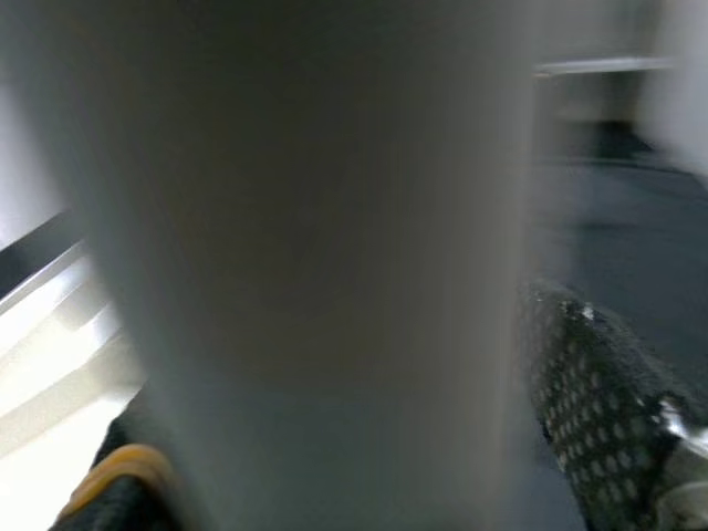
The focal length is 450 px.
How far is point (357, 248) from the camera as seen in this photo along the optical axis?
4.9 centimetres

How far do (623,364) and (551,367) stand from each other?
1.3cm

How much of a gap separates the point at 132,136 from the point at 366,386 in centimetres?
4.0

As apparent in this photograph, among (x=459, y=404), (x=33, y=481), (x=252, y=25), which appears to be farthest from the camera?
(x=33, y=481)

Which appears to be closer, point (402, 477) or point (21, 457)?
point (402, 477)

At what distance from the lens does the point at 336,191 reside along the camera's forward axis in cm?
4.6

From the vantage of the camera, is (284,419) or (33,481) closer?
(284,419)

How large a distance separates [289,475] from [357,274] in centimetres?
3.6

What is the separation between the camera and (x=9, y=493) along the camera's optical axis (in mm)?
262

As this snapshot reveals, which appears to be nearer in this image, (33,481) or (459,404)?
(459,404)

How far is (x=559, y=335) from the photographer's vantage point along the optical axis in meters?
0.072

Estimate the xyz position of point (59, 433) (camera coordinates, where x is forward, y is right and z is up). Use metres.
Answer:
(0.296, -0.199, -0.118)

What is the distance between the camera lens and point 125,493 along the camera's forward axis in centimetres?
6.2

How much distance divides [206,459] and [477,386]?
41 mm

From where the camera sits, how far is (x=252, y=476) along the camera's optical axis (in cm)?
6.6

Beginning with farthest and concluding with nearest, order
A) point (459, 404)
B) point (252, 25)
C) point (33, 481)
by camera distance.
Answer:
point (33, 481), point (459, 404), point (252, 25)

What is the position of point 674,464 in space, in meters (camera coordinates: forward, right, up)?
(0.053, 0.039, -0.025)

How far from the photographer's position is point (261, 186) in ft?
0.148

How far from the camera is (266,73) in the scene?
4.1cm

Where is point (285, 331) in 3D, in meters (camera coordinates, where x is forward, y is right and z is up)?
(0.053, -0.008, -0.009)

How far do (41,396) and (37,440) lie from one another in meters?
0.028

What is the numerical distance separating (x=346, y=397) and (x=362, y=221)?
25 millimetres

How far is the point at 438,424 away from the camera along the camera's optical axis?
6.2 centimetres
